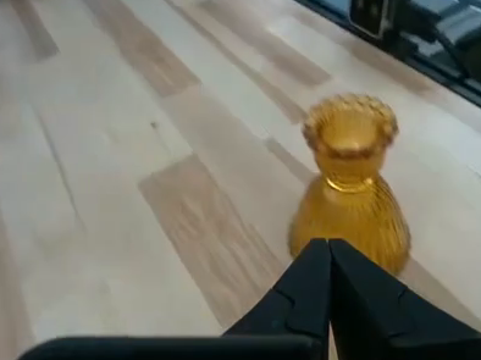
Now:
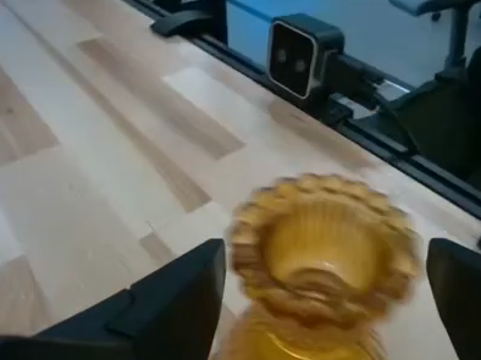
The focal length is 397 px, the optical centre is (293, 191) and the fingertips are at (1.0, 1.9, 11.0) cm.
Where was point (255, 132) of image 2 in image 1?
[339, 66]
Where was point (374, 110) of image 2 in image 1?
[434, 43]
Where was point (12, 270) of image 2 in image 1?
[190, 161]
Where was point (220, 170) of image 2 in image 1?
[314, 96]
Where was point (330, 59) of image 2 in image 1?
[398, 3]
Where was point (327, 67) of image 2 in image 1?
[396, 10]
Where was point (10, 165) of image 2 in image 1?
[171, 97]
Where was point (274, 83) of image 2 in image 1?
[353, 26]
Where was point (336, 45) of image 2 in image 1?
out of view
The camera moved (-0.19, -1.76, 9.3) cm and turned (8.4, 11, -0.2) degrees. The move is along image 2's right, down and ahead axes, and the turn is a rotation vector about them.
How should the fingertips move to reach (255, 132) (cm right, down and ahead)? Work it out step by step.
In image 1: (339, 66)
Lens distortion: small
Without the rotation = (339, 66) rotated by (-8.4, -11, 0.2) degrees = (262, 128)
Shift in x = 262 - 255 = 7 px, too small to triangulate
Depth by eye: about 26.6 cm
Right of the camera = (x - centre x) * depth / focal length = (255 - 293) * 26.6 / 397 = -2.5 cm
Down from the camera = (y - centre y) * depth / focal length = (132 - 191) * 26.6 / 397 = -4.0 cm
Offset = (right, down, depth) - fingertips = (-2.5, -4.0, 26.6) - (1.0, 1.9, 11.0) = (-3.5, -5.9, 15.6) cm
Would closing now pinch that exact spot? no
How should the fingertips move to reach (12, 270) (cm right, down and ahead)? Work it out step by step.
In image 1: (190, 161)
Lens distortion: small
Without the rotation = (190, 161) rotated by (-8.4, -11, 0.2) degrees = (103, 219)
Shift in x = 103 - 12 = 91 px
Pixels from centre = 103 - 293 = -190 px
Depth = (focal length * move right - pixels from centre * move ahead) / shift = (397 * (-0.19) - (-190) * 9.3) / 91 = (-75.43 - (-1767)) / 91 = 1691.57 / 91 = 18.6 cm
Right of the camera: about -13.3 cm
Down from the camera: about 3.8 cm
Offset = (right, down, depth) - fingertips = (-13.3, 3.8, 18.6) - (1.0, 1.9, 11.0) = (-14.3, 1.9, 7.6) cm
Would closing now pinch that exact spot? no
